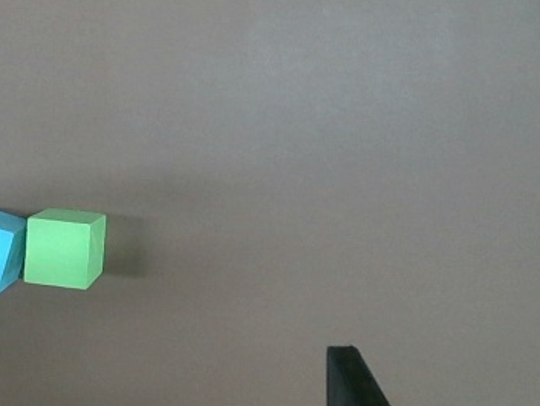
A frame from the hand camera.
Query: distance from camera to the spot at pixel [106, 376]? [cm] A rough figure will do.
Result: 60cm
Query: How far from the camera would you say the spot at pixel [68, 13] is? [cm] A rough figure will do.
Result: 55cm
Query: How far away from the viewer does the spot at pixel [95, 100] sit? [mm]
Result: 566mm
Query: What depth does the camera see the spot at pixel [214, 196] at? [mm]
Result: 588mm
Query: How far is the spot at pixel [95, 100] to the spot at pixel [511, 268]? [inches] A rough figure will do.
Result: 17in
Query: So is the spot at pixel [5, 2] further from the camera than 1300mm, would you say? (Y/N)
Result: N
